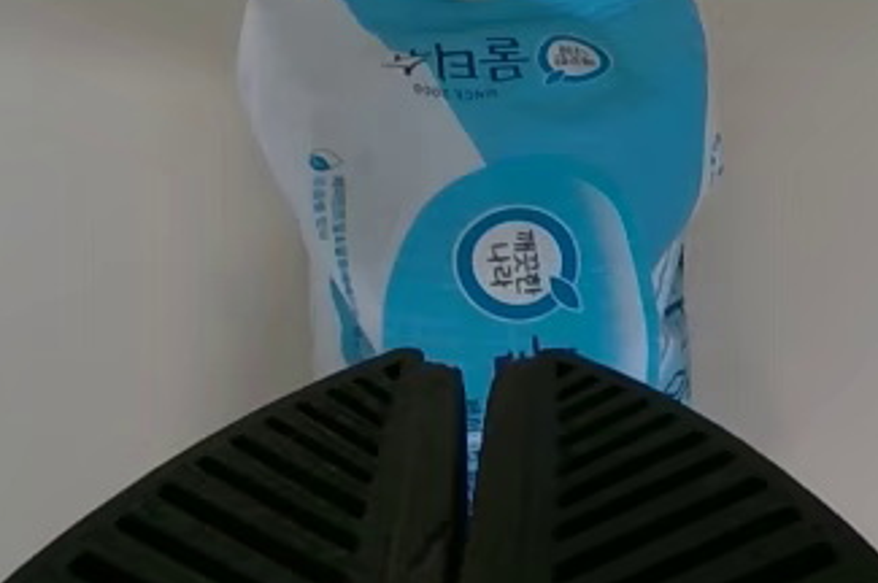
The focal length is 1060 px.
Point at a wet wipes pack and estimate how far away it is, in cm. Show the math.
Pixel: (498, 174)
Edge pixels: (299, 222), (698, 198)
Apparent span = sqrt((698 - 299)^2 + (222 - 198)^2) = 400 px
Real span ≈ 6.6 cm
Depth = focal length * real span / apparent span = 1060 * 6.6 / 400 = 17.5 cm
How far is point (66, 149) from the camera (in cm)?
21.1
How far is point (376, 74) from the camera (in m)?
0.177
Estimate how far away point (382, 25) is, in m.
0.182
